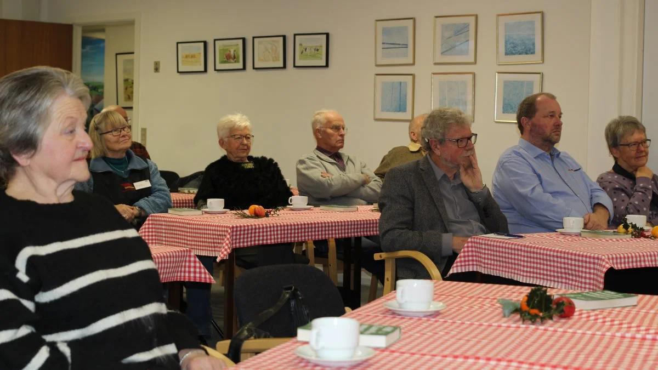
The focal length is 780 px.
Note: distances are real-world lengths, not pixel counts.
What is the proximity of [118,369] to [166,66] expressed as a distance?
23.8 feet

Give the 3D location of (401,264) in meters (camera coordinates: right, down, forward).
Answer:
(0.36, 0.40, 3.90)

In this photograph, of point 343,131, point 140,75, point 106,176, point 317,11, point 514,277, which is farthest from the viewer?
point 140,75

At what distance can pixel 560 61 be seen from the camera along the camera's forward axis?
20.8 ft

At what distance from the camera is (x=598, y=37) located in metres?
6.09

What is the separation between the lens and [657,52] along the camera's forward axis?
20.0 feet

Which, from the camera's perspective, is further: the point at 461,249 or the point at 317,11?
the point at 317,11

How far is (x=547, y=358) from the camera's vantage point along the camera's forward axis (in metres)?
1.55

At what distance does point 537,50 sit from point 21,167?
535 cm

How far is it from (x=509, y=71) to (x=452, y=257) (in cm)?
307

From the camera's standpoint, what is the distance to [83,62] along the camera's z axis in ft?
33.4

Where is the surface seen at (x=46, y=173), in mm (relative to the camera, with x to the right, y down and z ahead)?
(-627, -26, 1727)

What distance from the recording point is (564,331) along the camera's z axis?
1.79 metres

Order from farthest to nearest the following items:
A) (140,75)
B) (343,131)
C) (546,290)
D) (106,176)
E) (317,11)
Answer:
(140,75) → (317,11) → (343,131) → (106,176) → (546,290)

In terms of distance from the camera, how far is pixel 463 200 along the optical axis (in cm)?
404

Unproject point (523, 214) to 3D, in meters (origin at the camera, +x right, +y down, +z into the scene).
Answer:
(1.14, 0.17, 4.55)

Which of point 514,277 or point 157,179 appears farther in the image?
point 157,179

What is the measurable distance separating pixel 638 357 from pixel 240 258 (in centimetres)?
354

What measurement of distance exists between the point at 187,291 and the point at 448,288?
2.74 meters

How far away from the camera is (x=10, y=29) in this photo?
339 inches

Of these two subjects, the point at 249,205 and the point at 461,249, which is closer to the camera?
the point at 461,249

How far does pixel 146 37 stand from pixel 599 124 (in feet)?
16.6

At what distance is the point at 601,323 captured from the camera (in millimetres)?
1882
